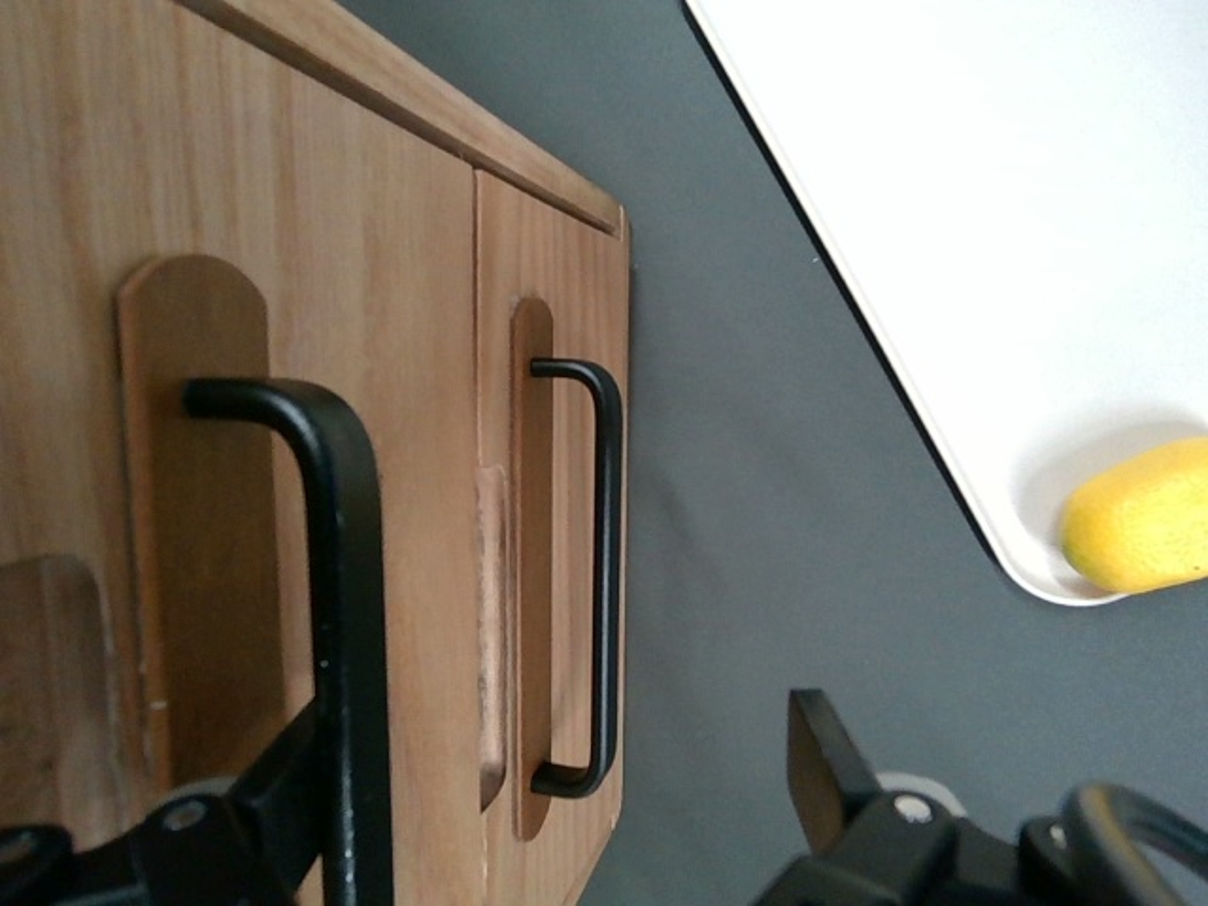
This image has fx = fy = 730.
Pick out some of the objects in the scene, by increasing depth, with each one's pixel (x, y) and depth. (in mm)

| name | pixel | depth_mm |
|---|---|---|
| wooden cabinet | [389, 231] | 185 |
| yellow lemon | [1140, 523] | 284 |
| white tray | [1010, 197] | 321 |

